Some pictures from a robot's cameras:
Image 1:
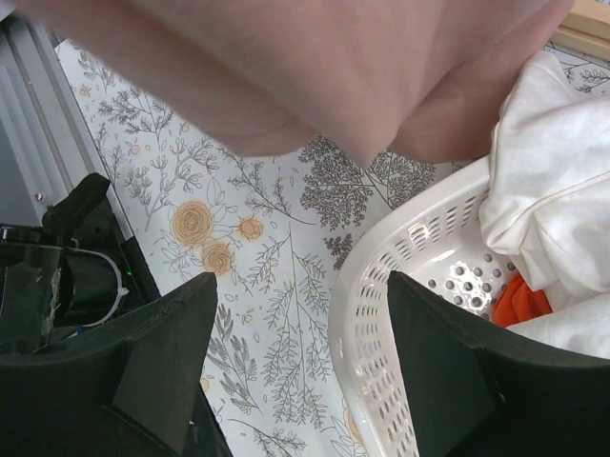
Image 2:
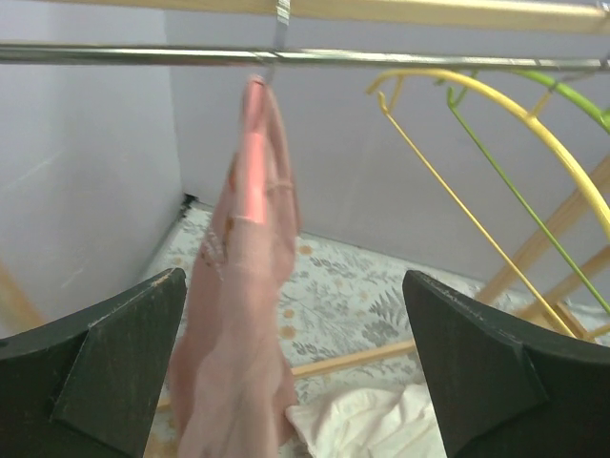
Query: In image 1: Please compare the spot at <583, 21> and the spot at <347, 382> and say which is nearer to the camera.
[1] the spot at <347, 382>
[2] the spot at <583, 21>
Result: [1] the spot at <347, 382>
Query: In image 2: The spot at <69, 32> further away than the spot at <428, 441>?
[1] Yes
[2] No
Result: [2] No
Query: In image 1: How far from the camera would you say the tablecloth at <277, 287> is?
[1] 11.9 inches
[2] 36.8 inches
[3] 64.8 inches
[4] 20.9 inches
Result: [1] 11.9 inches
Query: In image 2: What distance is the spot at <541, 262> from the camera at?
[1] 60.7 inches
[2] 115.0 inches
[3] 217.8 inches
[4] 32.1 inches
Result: [4] 32.1 inches
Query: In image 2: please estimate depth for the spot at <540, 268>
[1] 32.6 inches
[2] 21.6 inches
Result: [1] 32.6 inches
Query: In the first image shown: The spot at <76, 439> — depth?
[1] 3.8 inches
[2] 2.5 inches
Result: [2] 2.5 inches
